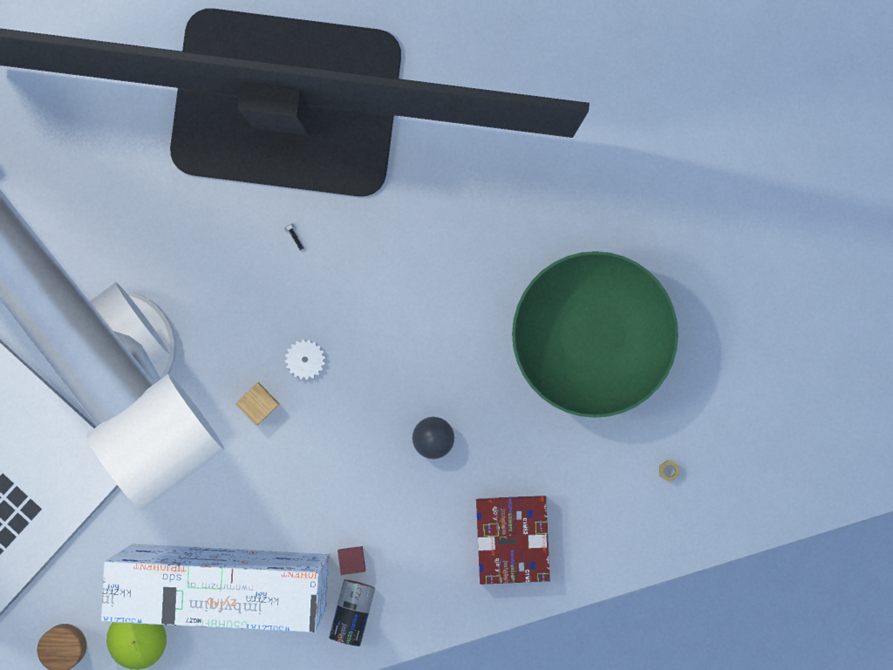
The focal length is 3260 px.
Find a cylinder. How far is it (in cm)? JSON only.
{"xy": [62, 647], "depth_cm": 324.4}
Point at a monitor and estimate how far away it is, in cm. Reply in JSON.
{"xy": [288, 102], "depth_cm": 301.7}
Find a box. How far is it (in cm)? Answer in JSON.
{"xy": [215, 588], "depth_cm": 302.3}
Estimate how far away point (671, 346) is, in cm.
324.9
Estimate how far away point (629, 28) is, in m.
3.298
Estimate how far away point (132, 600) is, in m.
3.023
